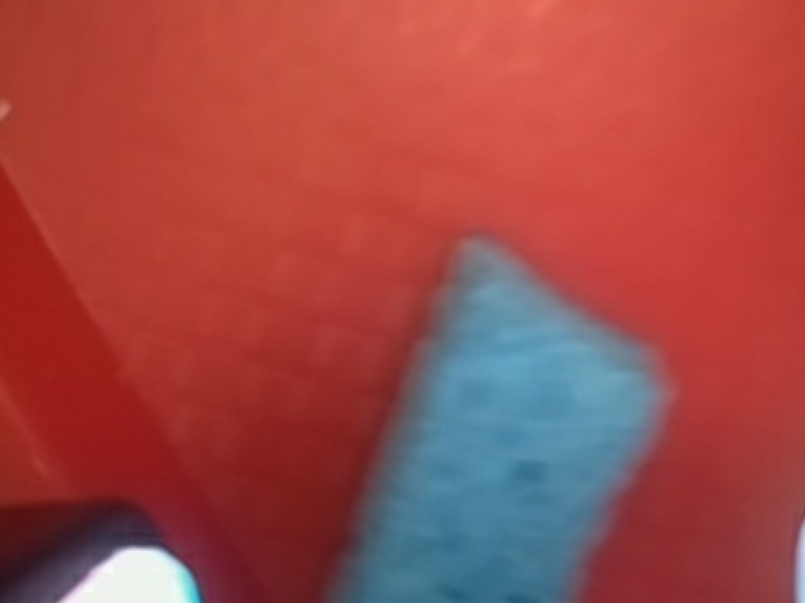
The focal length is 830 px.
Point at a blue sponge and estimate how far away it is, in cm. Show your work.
Position in the image: (533, 409)
Opposite edges: (366, 500), (581, 582)
Size in pixels = sqrt((581 - 366)^2 + (582 - 500)^2) = 230 px
Physical size: about 2.8 cm
Distance = focal length * physical size / size in pixels = 830 * 2.8 / 230 = 10.1 cm
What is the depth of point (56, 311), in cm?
10.8
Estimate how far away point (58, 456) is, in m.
0.100
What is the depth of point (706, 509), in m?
0.122
